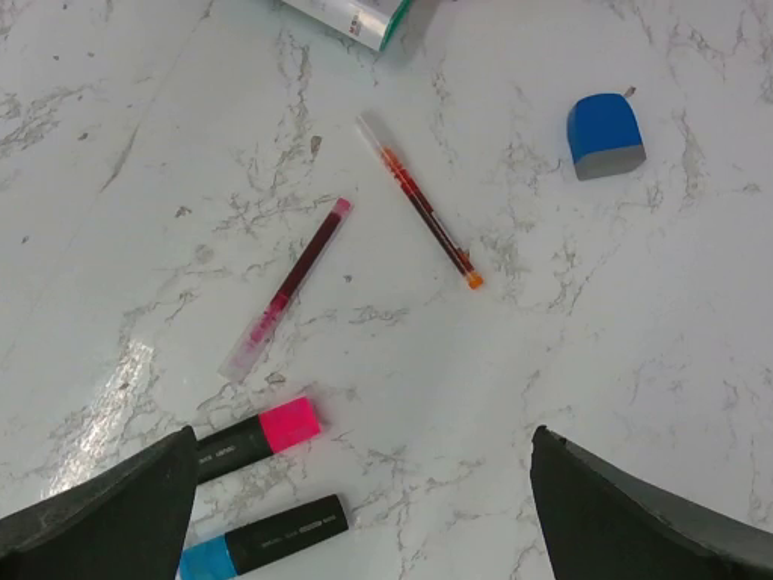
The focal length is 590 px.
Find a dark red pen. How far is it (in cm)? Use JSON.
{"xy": [286, 286], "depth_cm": 38.4}
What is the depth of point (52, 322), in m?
0.378
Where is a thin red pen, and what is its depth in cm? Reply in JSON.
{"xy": [417, 195], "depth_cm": 39.6}
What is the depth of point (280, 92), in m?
0.405
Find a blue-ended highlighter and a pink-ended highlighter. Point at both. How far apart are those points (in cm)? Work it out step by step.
Blue-ended highlighter: at (267, 539), depth: about 35.9 cm
Pink-ended highlighter: at (260, 432), depth: about 36.4 cm
Gap in the image plane: about 6.5 cm
Depth gap = 36.4 - 35.9 = 0.5 cm
Straight-line distance = sqrt(gap in the image plane^2 + depth gap^2) = sqrt(6.5^2 + 0.5^2) = 6.5 cm
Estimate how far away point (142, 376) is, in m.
0.378
